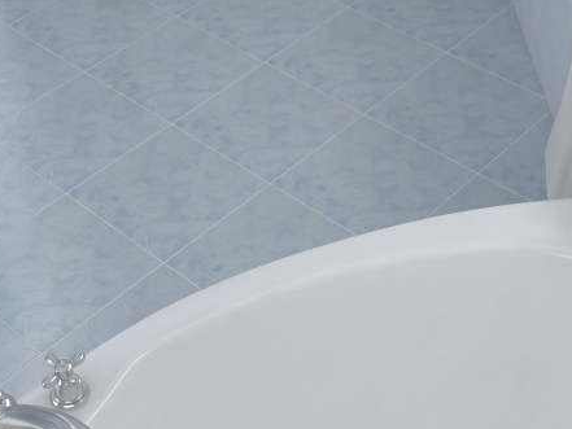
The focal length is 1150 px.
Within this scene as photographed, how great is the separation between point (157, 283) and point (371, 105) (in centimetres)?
75

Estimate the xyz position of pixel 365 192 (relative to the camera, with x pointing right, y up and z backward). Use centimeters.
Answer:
(18, 5, -260)

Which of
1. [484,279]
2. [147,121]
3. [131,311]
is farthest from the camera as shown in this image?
[147,121]

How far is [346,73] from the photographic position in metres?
2.93

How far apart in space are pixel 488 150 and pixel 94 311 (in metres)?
0.99

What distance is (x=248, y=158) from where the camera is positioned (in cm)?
270

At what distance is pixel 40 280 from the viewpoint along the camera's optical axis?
2.43 metres

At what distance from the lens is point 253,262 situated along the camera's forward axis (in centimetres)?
245

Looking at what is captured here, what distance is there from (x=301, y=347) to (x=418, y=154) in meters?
0.95

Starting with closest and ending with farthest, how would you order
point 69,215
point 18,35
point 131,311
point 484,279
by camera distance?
1. point 484,279
2. point 131,311
3. point 69,215
4. point 18,35

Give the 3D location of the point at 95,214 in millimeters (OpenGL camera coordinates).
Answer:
(-429, 0, -2575)

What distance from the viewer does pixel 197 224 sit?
2.54m

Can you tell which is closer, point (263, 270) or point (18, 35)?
point (263, 270)

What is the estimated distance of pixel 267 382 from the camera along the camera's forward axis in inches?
73.1

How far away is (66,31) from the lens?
310 centimetres

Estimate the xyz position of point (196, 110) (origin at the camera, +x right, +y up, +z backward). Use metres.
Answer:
(-0.22, 0.26, -2.83)

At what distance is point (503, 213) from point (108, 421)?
2.36 ft

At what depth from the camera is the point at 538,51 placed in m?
2.86

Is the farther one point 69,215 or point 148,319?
point 69,215

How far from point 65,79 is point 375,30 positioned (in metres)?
0.83

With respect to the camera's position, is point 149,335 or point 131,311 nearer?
point 149,335

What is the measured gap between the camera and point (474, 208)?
8.39 feet

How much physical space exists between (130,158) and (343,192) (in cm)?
51
